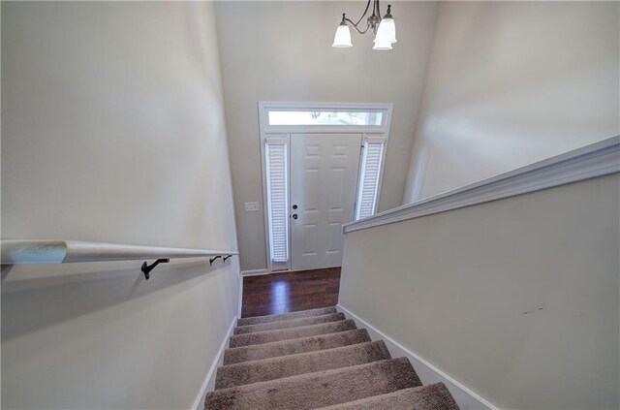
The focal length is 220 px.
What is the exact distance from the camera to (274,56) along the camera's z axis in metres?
2.51

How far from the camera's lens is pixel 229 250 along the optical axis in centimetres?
237

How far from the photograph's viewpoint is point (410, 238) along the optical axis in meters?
1.22

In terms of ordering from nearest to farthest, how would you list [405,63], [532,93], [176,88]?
[176,88]
[532,93]
[405,63]

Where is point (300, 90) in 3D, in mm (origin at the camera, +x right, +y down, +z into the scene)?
(-110, -1372, 2672)

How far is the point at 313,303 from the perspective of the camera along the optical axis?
3027 millimetres

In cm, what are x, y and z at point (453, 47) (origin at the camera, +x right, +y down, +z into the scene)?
(152, -167, 235)

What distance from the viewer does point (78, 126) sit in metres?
0.49

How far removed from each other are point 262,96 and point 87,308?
8.68 feet

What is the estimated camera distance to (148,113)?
800 mm

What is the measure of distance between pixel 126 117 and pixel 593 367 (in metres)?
1.43

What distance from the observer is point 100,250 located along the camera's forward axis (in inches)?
15.8

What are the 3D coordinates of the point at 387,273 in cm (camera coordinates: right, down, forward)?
(50, 45, 145)

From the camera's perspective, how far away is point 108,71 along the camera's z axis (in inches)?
23.6

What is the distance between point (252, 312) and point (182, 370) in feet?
6.94

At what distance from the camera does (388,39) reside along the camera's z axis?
1.69 m

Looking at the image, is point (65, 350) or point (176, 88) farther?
point (176, 88)

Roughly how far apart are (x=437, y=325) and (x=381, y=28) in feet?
6.53

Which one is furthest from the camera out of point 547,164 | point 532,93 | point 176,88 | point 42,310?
point 532,93

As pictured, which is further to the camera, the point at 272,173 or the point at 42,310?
the point at 272,173

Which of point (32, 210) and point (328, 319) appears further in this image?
point (328, 319)

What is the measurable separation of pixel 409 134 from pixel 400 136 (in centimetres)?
12

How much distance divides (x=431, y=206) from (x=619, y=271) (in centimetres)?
57
